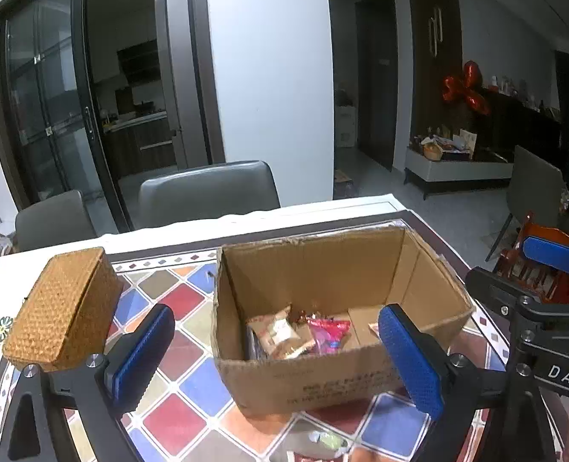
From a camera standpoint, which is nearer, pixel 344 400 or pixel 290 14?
pixel 344 400

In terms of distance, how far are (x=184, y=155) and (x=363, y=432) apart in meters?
1.617

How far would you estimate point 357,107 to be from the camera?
322.2cm

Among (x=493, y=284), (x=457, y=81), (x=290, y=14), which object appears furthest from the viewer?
(x=457, y=81)

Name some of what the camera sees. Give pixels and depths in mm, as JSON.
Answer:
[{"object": "open cardboard box", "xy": [365, 276], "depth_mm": 338}, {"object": "woven wicker box", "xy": [62, 310], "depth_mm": 270}, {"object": "small green packet", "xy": [331, 442], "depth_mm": 216}]

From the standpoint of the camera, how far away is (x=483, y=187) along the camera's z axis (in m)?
2.341

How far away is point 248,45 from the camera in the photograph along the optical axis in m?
1.014

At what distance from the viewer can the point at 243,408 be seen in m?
0.227

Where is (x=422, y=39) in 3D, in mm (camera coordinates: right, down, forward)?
(1272, -1732, 1657)

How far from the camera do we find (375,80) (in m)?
2.636

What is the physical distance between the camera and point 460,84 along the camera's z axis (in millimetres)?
1803

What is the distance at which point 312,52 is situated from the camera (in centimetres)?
108.1

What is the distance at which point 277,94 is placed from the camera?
1.180 m

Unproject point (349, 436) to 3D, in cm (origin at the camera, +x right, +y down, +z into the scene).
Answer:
(7.7, 23.5, 22.6)

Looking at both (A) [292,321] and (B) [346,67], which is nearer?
(A) [292,321]

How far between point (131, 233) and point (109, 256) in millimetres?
98

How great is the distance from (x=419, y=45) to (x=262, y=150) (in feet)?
6.160

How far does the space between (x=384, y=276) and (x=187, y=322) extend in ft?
1.006
